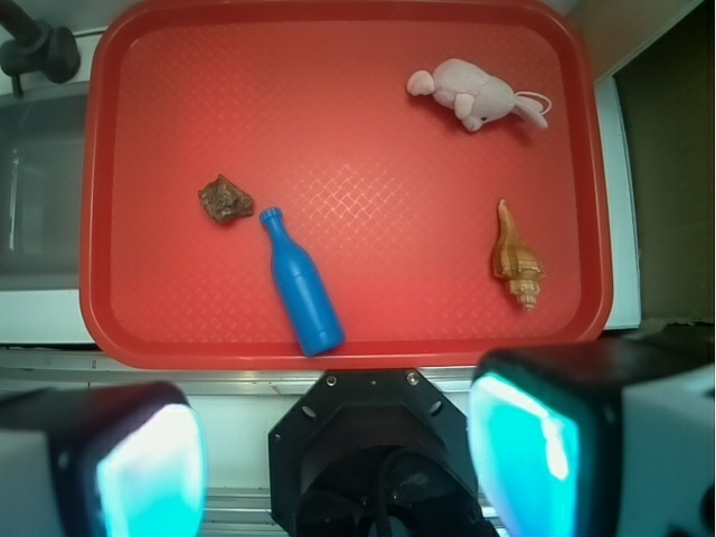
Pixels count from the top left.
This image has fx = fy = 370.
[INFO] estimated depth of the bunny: 28.7 cm
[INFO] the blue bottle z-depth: 27.5 cm
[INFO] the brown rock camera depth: 28.9 cm
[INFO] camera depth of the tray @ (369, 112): 30.7 cm
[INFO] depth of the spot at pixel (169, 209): 30.1 cm
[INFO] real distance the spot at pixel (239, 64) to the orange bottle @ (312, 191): Can't see any orange bottle
